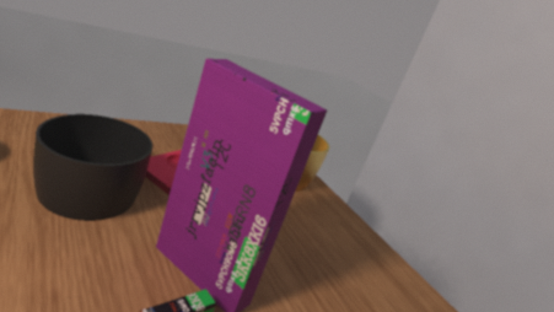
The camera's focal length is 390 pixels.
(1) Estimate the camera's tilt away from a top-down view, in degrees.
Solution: 67
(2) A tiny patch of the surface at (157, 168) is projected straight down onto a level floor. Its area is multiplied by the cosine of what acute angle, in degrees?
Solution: 1
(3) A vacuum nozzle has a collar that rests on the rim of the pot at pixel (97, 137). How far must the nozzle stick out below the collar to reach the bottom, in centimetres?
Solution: 5.9
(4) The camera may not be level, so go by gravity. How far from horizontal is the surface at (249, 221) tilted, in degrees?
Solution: 90
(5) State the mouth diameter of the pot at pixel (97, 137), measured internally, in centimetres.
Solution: 10.2
